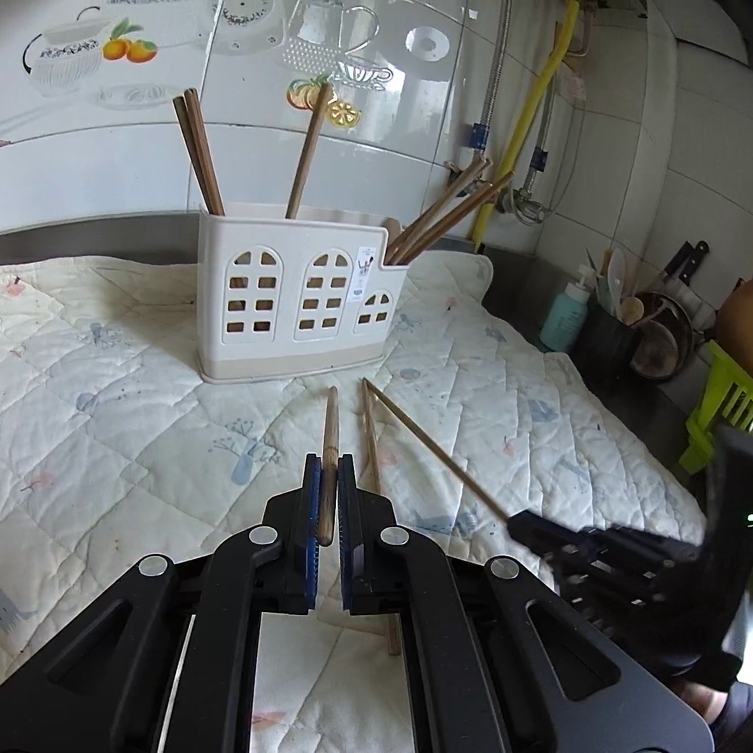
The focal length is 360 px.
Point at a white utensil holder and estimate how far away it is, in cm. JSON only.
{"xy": [300, 296], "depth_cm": 28.3}
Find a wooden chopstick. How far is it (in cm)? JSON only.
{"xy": [326, 92], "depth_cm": 17.2}
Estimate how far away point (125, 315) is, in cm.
35.2
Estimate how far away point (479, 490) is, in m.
0.245
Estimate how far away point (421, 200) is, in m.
0.476
